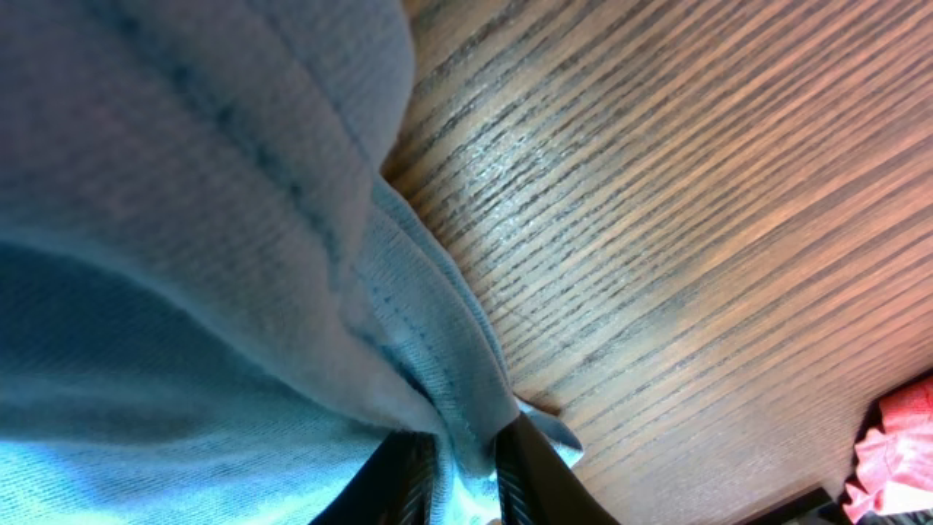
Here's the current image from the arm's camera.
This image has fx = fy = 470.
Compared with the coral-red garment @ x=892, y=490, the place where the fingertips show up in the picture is higher.
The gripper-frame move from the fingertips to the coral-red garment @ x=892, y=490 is 20.8 cm to the right, 12.5 cm down and 9.1 cm forward.
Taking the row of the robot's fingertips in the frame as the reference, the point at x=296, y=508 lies below it.
